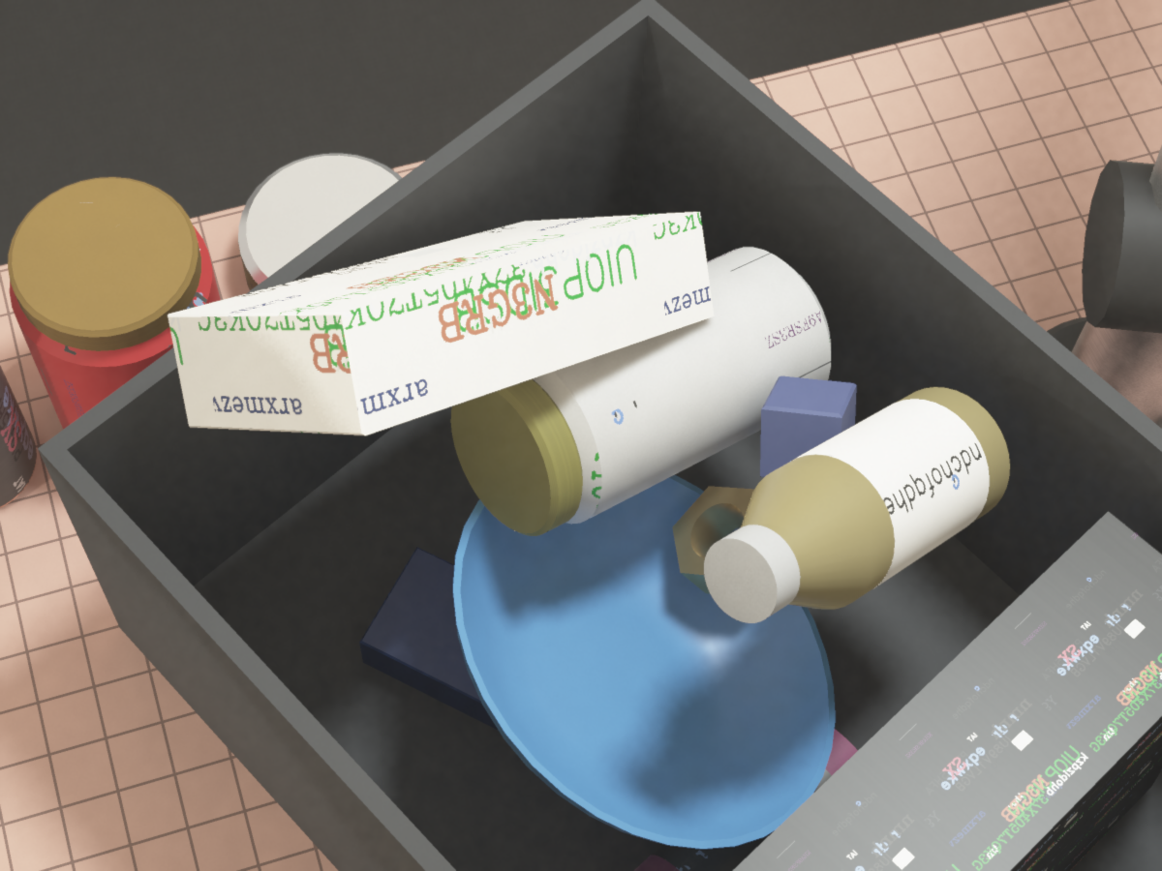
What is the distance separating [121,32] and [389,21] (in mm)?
234

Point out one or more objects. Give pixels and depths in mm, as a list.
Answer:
- box (438,323): 666 mm
- bowl (641,675): 818 mm

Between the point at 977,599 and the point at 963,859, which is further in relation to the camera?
the point at 977,599

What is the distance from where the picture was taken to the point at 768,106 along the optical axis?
2.628 ft

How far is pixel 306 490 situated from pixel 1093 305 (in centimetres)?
34.2

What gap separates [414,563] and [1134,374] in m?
0.306

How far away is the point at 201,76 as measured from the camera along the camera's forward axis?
1787mm

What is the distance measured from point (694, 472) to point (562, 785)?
22.4 cm

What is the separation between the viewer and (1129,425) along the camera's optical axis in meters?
0.742

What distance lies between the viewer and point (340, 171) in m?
0.943

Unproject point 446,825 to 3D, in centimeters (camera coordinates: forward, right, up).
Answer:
(83.8, -5.4, -15.8)

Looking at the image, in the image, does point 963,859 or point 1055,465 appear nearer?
point 963,859

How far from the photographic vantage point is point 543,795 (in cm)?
84.5

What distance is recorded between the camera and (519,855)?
83.4 centimetres

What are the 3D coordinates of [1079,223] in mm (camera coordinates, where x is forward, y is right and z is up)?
(984, 238, 101)

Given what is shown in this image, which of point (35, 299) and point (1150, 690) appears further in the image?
point (35, 299)

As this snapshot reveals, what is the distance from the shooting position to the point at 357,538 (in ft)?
2.936

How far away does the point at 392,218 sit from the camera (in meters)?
0.782
